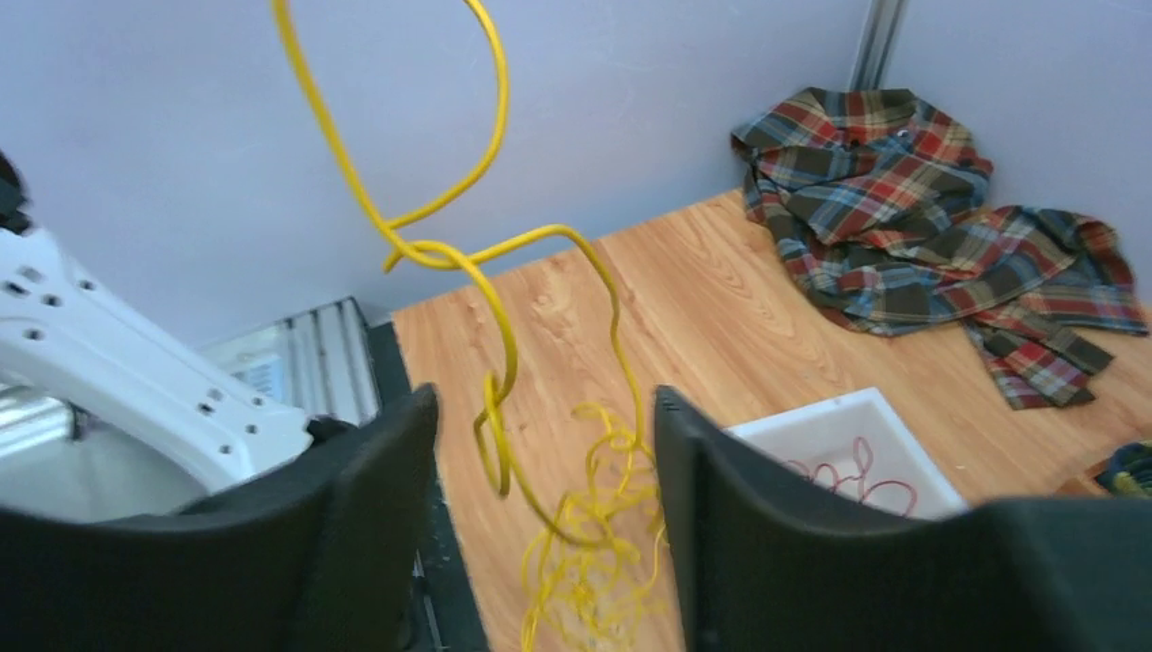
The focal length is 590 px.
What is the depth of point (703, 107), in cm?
72.2
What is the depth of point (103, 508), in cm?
54.3
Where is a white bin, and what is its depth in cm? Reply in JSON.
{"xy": [841, 440], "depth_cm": 46.5}
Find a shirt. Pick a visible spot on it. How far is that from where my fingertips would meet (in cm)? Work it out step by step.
Where the fingertips would meet: at (547, 399), depth ~ 14.9 cm
Shirt: at (909, 258), depth ~ 62.0 cm
Forward = object depth - fingertip depth = 62.0 - 14.9 = 47.1 cm
Right of the fingertips ~ 36.8 cm
Down from the fingertips ~ -8.8 cm
Total distance = sqrt(forward**2 + right**2 + down**2) = sqrt(47.1**2 + 36.8**2 + (-8.8)**2) = 60.4 cm
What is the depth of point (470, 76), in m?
0.59
